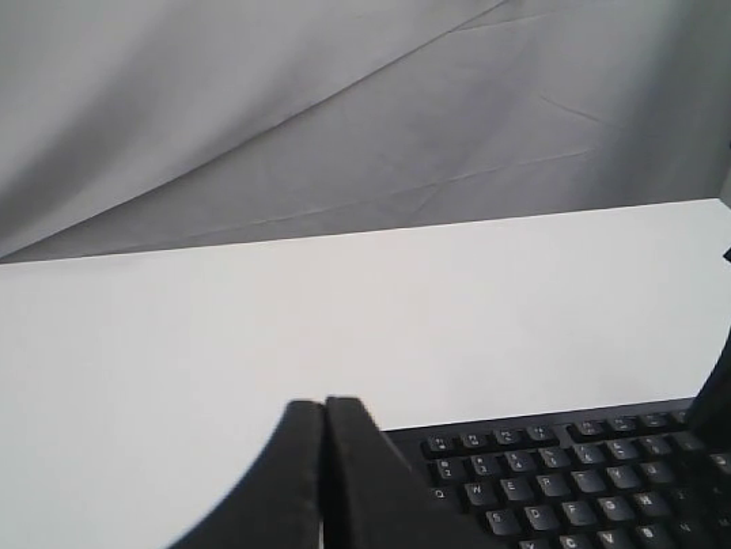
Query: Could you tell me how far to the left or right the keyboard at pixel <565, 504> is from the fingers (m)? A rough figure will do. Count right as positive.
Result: +0.12
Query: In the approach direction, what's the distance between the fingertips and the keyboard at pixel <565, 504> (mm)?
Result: 174
